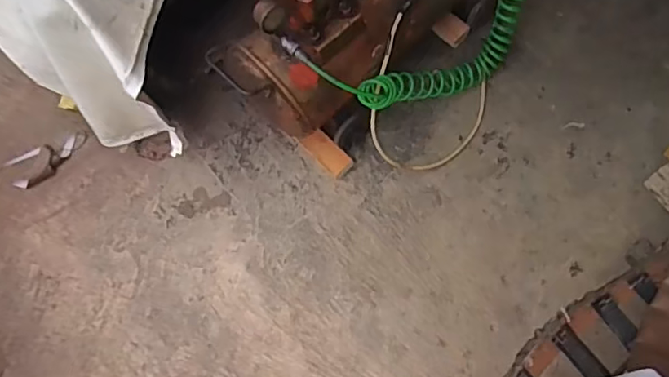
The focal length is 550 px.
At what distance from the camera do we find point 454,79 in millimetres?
1191

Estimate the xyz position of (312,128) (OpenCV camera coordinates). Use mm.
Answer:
(-40, -119, 1090)

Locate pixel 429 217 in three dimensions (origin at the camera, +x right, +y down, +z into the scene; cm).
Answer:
(20.8, 6.2, 117.8)

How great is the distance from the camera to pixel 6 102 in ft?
4.583

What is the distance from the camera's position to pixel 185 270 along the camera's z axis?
122.3cm

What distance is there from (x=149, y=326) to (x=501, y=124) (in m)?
0.860

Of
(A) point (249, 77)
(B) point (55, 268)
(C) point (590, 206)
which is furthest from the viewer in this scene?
(B) point (55, 268)

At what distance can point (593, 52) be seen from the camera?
47.45 inches

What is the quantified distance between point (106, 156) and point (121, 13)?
49.3 cm

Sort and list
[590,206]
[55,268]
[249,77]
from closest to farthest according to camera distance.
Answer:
[249,77] < [590,206] < [55,268]

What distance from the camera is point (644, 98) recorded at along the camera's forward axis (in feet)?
3.802

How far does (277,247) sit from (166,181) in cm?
29.6

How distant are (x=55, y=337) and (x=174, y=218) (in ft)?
1.046

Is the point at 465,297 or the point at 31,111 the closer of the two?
the point at 465,297

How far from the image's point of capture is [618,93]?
1.180 metres

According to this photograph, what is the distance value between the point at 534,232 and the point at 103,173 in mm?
960

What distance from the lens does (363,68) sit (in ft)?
3.433

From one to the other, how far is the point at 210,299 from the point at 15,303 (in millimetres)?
403

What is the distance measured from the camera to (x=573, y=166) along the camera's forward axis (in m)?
1.155

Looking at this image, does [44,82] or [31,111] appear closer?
[44,82]

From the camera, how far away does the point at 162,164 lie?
1299 millimetres

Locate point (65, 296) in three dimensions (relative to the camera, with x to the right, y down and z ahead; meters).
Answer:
(-0.546, 0.220, 1.247)

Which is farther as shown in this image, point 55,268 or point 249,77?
point 55,268
